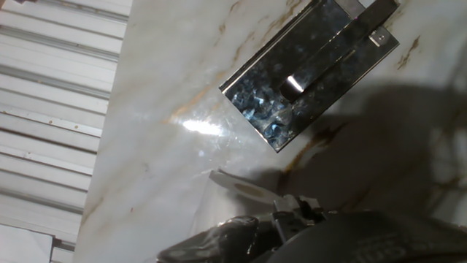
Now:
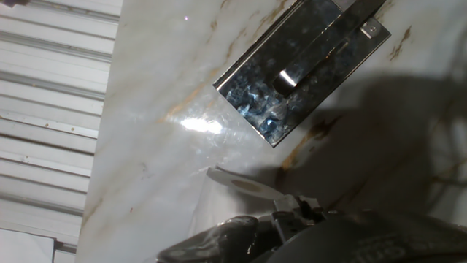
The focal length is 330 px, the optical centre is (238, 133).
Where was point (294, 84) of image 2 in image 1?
[301, 90]
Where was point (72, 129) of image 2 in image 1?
[76, 127]
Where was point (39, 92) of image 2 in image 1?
[45, 88]
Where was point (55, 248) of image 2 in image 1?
[54, 246]
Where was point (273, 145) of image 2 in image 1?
[277, 150]
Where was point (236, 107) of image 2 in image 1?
[241, 111]
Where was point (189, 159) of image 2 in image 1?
[192, 161]
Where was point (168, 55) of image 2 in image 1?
[175, 56]
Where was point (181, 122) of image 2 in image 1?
[184, 124]
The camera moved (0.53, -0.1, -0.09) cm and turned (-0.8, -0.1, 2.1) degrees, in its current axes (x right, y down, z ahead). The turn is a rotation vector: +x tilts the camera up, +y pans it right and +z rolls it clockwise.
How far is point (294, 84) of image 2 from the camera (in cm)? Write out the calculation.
Match in image 1: (301, 90)
Lens distortion: small
Without the rotation = (301, 90) rotated by (0.8, 0.1, -2.1) degrees = (300, 83)
Shift in x = 300 - 294 = 6 px, too small to triangulate
Depth ~ 29.9 cm
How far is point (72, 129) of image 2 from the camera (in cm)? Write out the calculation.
Match in image 1: (76, 127)
Lens distortion: small
Without the rotation = (76, 127) rotated by (0.8, 0.1, -2.1) degrees = (76, 128)
Shift in x = 76 - 72 = 4 px, too small to triangulate
Depth ~ 38.8 cm
